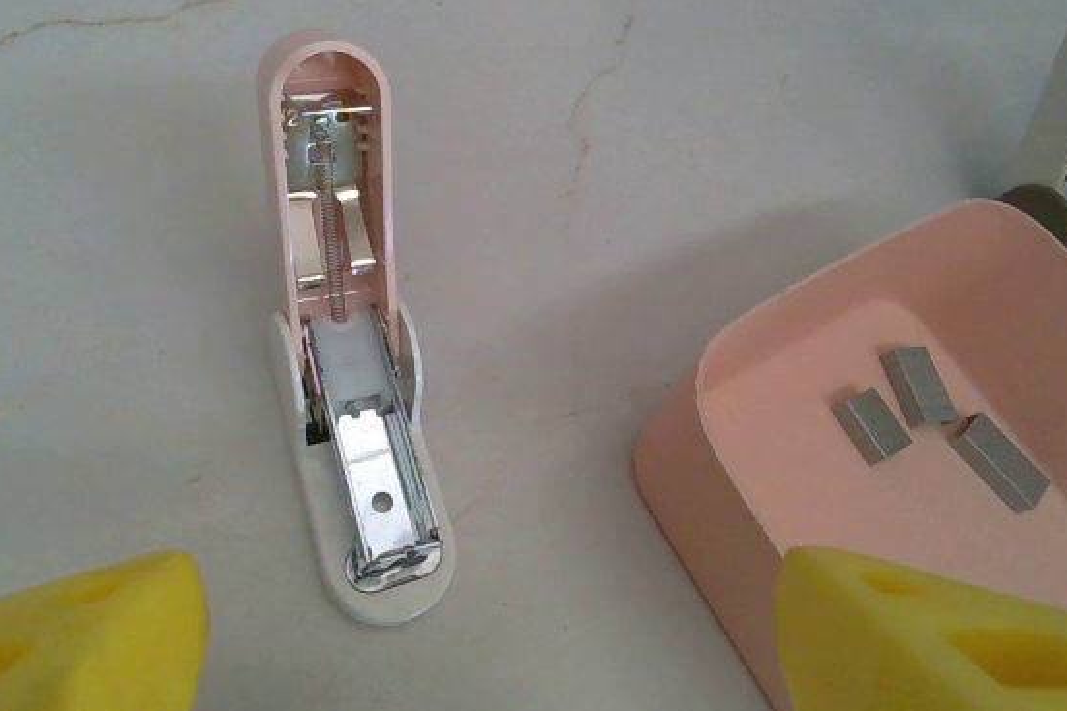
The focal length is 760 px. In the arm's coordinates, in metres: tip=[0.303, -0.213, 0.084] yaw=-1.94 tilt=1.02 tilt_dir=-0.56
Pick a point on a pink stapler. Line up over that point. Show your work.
Pink stapler: at (351, 401)
Where the gripper would land: (391, 654)
Offset right in the picture ≈ -0.014 m
Offset up in the picture ≈ 0.044 m
Picture right, in the arm's axes = (cos(yaw), sin(yaw)) = (cos(-1.94), sin(-1.94)) = (-0.361, -0.933)
Picture up, in the arm's axes = (-sin(yaw), cos(yaw)) = (0.933, -0.361)
Move = offset right * picture right + offset up * picture up = -0.014 * (-0.361, -0.933) + 0.044 * (0.933, -0.361) = (0.046, -0.003) m
New position = tip + move = (0.303, -0.213) + (0.046, -0.003) = (0.349, -0.216) m
Distance to move = sqrt(0.046^2 + (-0.003)^2) = 0.046 m
Lined up before the move (within 0.02 m)? 0.046 >= 0.02, so no
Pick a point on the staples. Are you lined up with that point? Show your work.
Staples: at (870, 423)
Where the gripper would land: (391, 654)
Offset right in the picture ≈ 0.123 m
Offset up in the picture ≈ 0.057 m
Picture right, in the arm's axes = (cos(yaw), sin(yaw)) = (cos(-1.94), sin(-1.94)) = (-0.361, -0.933)
Picture up, in the arm's axes = (-sin(yaw), cos(yaw)) = (0.933, -0.361)
Move = offset right * picture right + offset up * picture up = 0.123 * (-0.361, -0.933) + 0.057 * (0.933, -0.361) = (0.009, -0.135) m
New position = tip + move = (0.303, -0.213) + (0.009, -0.135) = (0.312, -0.348) m
Distance to move = sqrt(0.009^2 + (-0.135)^2) = 0.135 m
Lined up (within 0.02 m)? 0.135 >= 0.02, so no
